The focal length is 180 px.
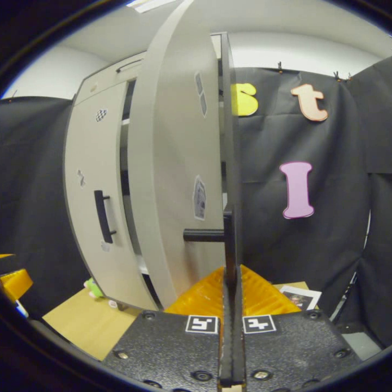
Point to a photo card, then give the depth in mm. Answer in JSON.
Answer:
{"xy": [299, 298], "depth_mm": 222}

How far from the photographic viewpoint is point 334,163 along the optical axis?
0.302 metres

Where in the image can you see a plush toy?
[94,287]

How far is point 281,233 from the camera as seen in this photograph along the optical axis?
371 millimetres

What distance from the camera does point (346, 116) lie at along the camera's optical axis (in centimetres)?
26.0

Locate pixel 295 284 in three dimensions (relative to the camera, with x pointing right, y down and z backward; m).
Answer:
(0.243, 0.262, -0.335)

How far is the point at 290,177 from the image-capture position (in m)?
0.337

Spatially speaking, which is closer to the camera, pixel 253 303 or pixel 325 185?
pixel 253 303

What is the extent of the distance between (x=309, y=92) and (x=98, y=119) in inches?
17.37

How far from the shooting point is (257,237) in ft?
1.273

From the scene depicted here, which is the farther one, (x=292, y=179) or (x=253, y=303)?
(x=292, y=179)

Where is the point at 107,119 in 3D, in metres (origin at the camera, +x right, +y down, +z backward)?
(-0.111, -0.103, -0.171)

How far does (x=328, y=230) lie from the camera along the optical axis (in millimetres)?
336

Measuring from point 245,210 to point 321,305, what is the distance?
53.8 centimetres

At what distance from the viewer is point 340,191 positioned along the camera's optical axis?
30.9 centimetres

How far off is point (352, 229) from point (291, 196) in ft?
0.720

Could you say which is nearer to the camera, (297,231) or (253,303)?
(253,303)

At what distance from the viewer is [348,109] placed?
0.831 feet

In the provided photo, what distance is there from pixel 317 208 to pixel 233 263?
34.5 cm
